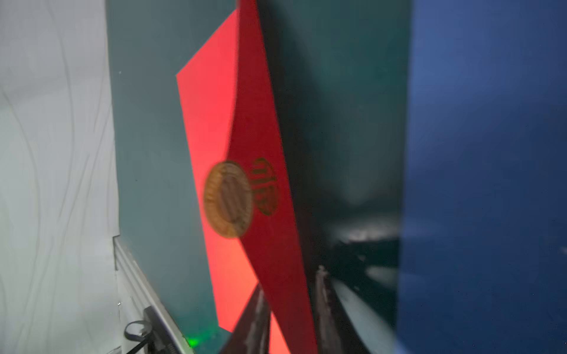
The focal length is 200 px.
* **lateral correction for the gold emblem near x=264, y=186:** left
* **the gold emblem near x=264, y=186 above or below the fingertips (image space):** above
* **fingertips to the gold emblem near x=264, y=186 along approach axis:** 1.1 centimeters
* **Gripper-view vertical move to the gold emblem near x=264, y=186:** up
